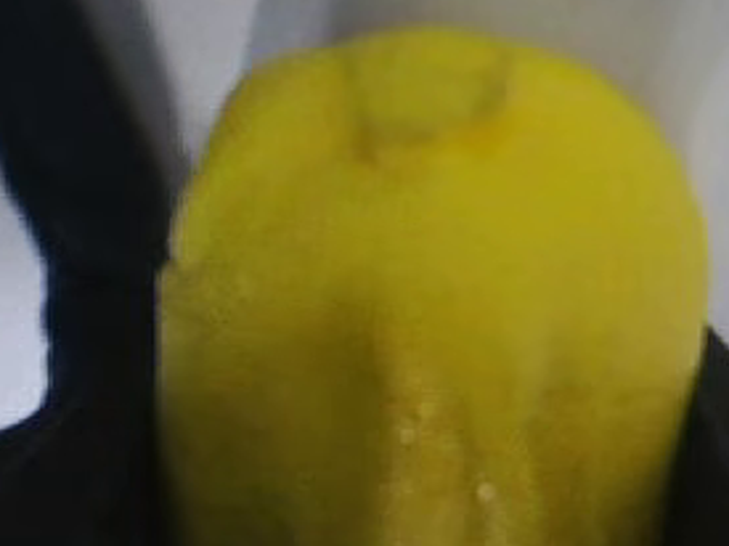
Is the lemon at column 430, row 417 less than 20 cm away from where the picture was taken?
Answer: Yes.
Does the camera see the surface at column 128, row 502 from a shorter distance than the surface at column 178, row 96?
Answer: Yes.
What is the distance between the camera and the surface at column 216, row 457, in cm?
Answer: 9 cm.
